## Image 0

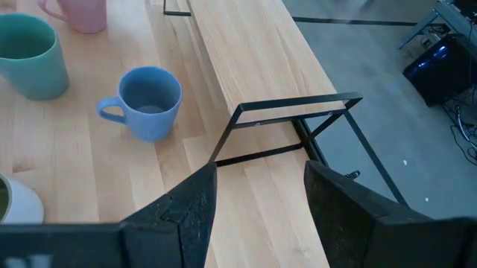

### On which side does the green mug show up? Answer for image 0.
left

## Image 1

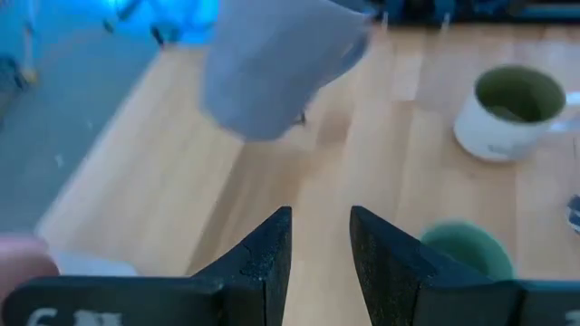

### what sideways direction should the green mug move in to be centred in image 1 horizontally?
left

